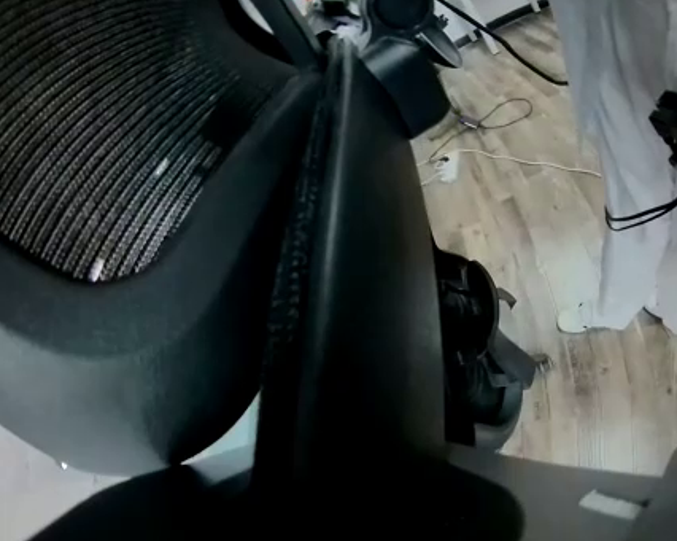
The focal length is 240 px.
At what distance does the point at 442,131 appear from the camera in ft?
5.25

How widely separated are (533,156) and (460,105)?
872mm

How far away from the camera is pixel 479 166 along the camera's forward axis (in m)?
1.26

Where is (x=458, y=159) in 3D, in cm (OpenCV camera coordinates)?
(74.0, -72.0, 138.7)

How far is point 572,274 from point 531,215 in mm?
345

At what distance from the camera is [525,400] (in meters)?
0.65

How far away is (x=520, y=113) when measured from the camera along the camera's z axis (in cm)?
118.0

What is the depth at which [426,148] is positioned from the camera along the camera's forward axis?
5.347ft

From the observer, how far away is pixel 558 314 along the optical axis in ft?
2.31

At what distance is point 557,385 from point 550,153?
1132 mm

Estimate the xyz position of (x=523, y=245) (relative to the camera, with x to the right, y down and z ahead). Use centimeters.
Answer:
(81.6, -13.7, 91.2)

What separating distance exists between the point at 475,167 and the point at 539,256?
0.69 m

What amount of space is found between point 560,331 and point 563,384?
0.645 ft

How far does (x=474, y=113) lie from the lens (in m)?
1.46

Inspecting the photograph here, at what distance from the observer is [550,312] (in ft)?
2.38

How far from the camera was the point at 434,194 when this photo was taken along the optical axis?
4.617 feet

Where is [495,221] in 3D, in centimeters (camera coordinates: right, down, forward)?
(76.1, -26.2, 105.9)
